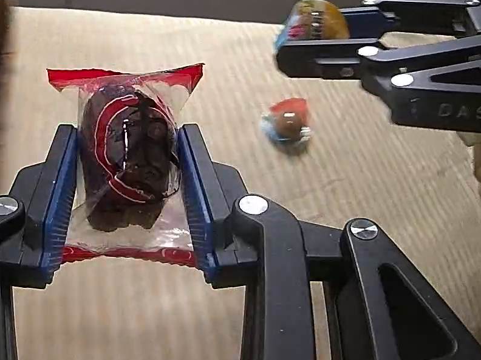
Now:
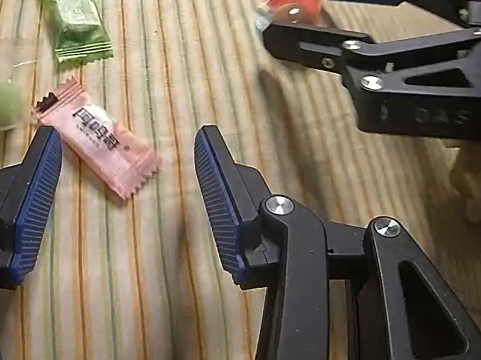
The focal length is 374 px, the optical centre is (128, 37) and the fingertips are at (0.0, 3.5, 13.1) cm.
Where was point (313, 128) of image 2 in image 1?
[310, 193]
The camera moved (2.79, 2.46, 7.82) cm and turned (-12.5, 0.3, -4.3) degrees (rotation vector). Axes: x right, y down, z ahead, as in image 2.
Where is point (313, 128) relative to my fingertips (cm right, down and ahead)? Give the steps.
In image 1: (310, 193)
Lens distortion: too large to triangulate
Depth by eye ~ 16.0 cm
Right of the camera ~ 8.9 cm
Down from the camera ~ 4.3 cm
From the fingertips = (right, down, depth) - fingertips = (8.9, 4.3, 16.0) - (0.0, 3.5, 13.1) = (8.9, 0.8, 2.9) cm
If I closed now, would that point be between the fingertips? no
